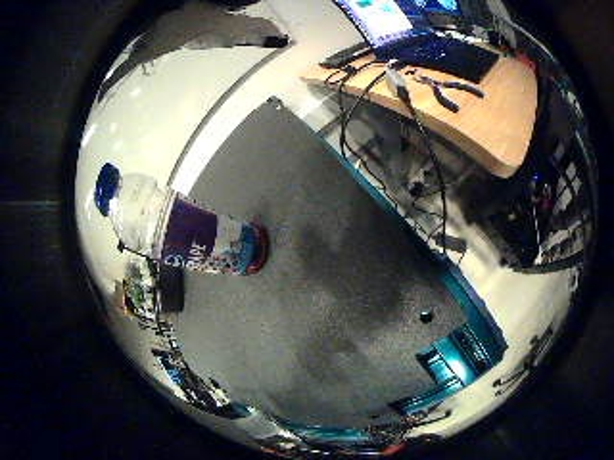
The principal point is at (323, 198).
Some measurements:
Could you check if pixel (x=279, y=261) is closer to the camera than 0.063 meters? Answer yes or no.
No

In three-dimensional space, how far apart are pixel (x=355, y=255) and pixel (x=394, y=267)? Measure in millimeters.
About 31 millimeters, straight-line.

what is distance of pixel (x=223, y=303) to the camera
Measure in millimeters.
Depth: 152 millimeters.

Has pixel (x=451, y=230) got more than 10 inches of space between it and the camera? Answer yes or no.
Yes

